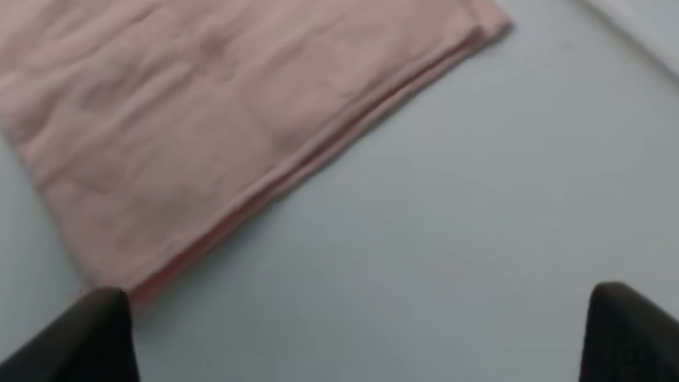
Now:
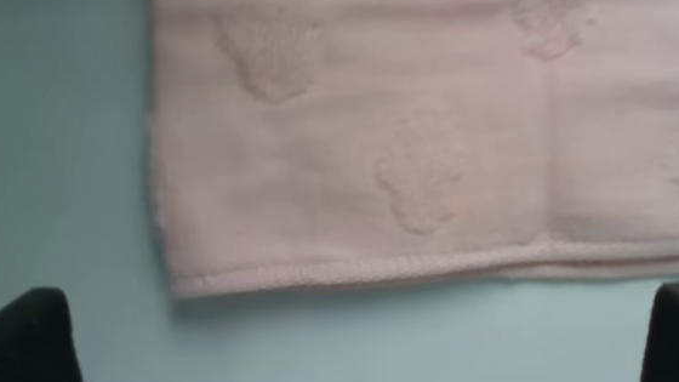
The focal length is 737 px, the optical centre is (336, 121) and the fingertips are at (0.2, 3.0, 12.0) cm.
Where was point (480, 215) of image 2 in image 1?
[240, 167]
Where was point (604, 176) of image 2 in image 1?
[288, 106]
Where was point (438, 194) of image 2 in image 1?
[210, 171]
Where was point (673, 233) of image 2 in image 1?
[337, 109]
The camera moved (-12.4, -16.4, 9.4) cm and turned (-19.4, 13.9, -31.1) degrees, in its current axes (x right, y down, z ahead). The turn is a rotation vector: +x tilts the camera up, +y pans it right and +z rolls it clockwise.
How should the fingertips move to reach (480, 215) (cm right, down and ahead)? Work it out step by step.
Match in image 1: (240, 167)
Lens distortion: small
Without the rotation = (240, 167) rotated by (19.4, -13.9, 31.1) degrees = (106, -198)
Shift in y = -198 − 215 = -413 px
Pixels from centre = -198 − 121 = -319 px
Depth = (focal length × move down − pixels from centre × move ahead) ÷ shift = (737 × (-16.4) − (-319) × 9.4) ÷ (-413) = (-12086.8 − (-2998.6)) ÷ (-413) = -9088.2 ÷ (-413) = 22.0 cm
Right of the camera = (x − centre x) × depth ÷ focal length = (480 − 336) × 22.0 ÷ 737 = 4.3 cm
Down from the camera = (y − centre y) × depth ÷ focal length = (215 − 121) × 22.0 ÷ 737 = 2.8 cm
From the fingertips = (right, down, depth) − fingertips = (4.3, 2.8, 22.0) − (0.2, 3.0, 12.0) = (4.1, -0.2, 10.0) cm
Would the fingertips close on that exact spot? no
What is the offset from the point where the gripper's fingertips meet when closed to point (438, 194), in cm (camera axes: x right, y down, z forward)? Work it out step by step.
Match in image 1: (210, 171)
Lens distortion: small
Without the rotation = (210, 171) rotated by (19.4, -13.9, 31.1) degrees = (73, -214)
Shift in y = -214 − 194 = -408 px
Pixels from centre = -214 − 121 = -335 px
Depth = (focal length × move down − pixels from centre × move ahead) ÷ shift = (737 × (-16.4) − (-335) × 9.4) ÷ (-408) = (-12086.8 − (-3149)) ÷ (-408) = -8937.8 ÷ (-408) = 21.9 cm
Right of the camera = (x − centre x) × depth ÷ focal length = (438 − 336) × 21.9 ÷ 737 = 3.0 cm
Down from the camera = (y − centre y) × depth ÷ focal length = (194 − 121) × 21.9 ÷ 737 = 2.2 cm
From the fingertips = (right, down, depth) − fingertips = (3.0, 2.2, 21.9) − (0.2, 3.0, 12.0) = (2.8, -0.8, 9.9) cm
Would the fingertips close on that exact spot? no
